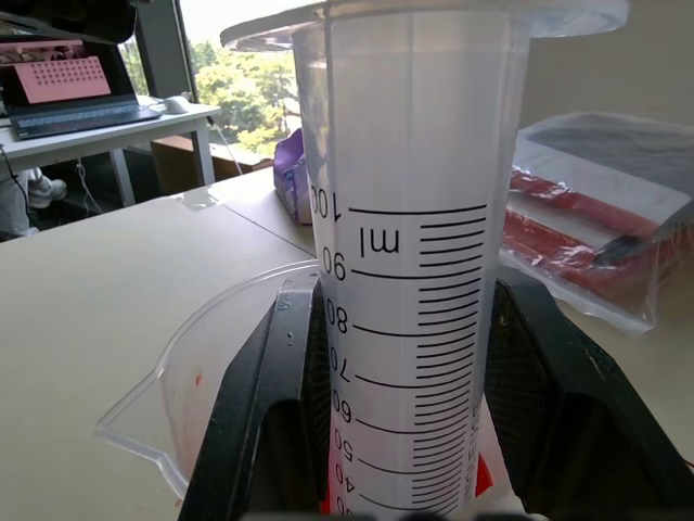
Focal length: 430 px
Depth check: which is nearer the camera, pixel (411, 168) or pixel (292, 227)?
pixel (411, 168)
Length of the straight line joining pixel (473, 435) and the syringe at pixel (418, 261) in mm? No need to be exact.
approx 45 mm
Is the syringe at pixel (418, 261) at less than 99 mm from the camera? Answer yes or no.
Yes.
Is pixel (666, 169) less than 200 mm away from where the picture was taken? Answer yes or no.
No.
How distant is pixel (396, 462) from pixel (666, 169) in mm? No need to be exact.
It comes to 397 mm.
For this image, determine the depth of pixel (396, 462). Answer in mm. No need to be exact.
84 mm, roughly.
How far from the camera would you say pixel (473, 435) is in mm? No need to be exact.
About 89 mm from the camera.
